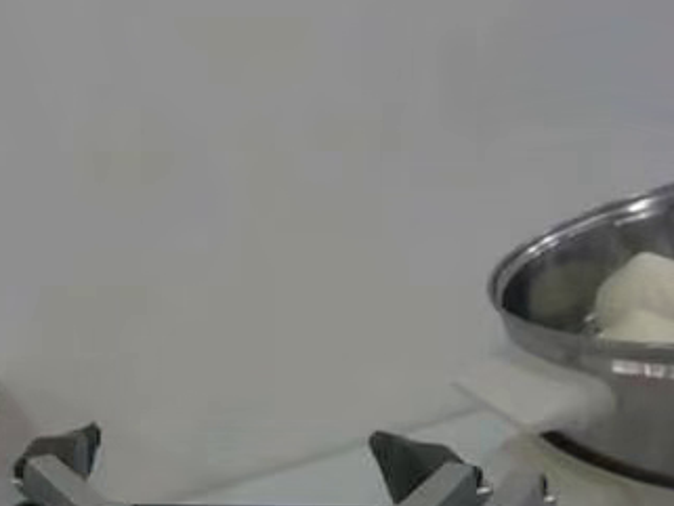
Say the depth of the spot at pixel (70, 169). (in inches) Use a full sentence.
The z-distance from the camera to the spot at pixel (70, 169) is 26.4 inches.
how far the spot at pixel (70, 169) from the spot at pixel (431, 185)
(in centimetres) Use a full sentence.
The straight-line distance between the spot at pixel (70, 169) and the spot at pixel (431, 185) is 36.4 centimetres.
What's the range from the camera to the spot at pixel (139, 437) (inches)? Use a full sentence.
Relative to the camera, the spot at pixel (139, 437) sits at a depth of 28.5 inches.
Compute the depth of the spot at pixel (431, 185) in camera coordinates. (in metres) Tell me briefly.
The spot at pixel (431, 185) sits 0.717 metres from the camera.
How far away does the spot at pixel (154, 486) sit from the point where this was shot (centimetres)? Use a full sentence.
From the viewpoint of this photo, the spot at pixel (154, 486) is 73.4 centimetres away.
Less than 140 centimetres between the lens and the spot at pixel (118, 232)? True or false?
true
